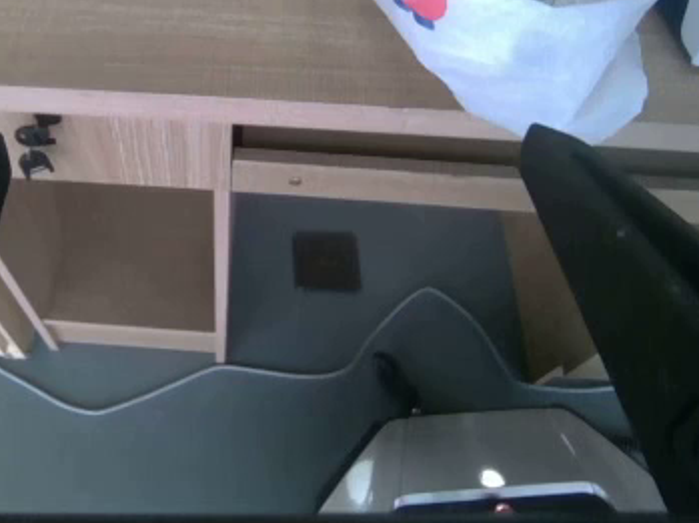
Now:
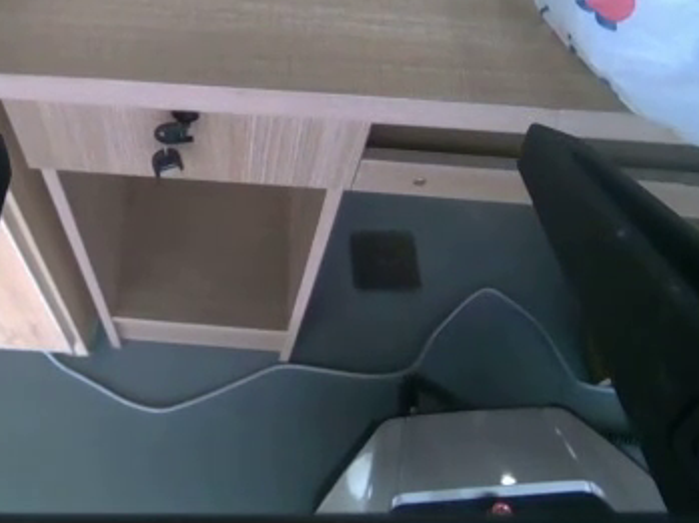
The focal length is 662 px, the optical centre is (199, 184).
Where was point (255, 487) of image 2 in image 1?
[185, 489]
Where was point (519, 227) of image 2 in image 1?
[457, 228]
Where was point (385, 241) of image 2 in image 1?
[327, 242]
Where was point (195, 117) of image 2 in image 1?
[57, 119]
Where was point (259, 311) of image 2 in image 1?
[187, 313]
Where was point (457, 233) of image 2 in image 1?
[399, 233]
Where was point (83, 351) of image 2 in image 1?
[18, 354]
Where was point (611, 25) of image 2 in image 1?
[429, 23]
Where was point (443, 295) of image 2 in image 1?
[382, 295]
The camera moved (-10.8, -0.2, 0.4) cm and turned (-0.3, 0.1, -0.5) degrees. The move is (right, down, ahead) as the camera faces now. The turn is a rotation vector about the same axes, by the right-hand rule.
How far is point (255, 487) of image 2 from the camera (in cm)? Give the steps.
Same point in image 1: (185, 489)
Lens distortion: small
Without the rotation = (185, 489) rotated by (0.3, -0.1, 0.5) degrees = (181, 485)
Disparity in x = 181 - 255 = -74 px
Pixels from centre = 181 - 199 = -18 px
Depth = (focal length * move right - pixels from centre * move ahead) / disparity = (662 * (-10.8) - (-18) * 0.4) / (-74) = (-7149.6 - (-7.2)) / (-74) = -7142.4 / (-74) = 96.5 cm
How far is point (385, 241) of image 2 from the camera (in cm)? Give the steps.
Same point in image 1: (327, 242)
Lens distortion: small
Without the rotation = (327, 242) rotated by (0.3, -0.1, 0.5) degrees = (325, 240)
Disparity in x = 325 - 385 = -60 px
Pixels from centre = 325 - 199 = 126 px
Depth = (focal length * move right - pixels from centre * move ahead) / disparity = (662 * (-10.8) - 126 * 0.4) / (-60) = (-7149.6 - 50.4) / (-60) = -7200 / (-60) = 120.0 cm
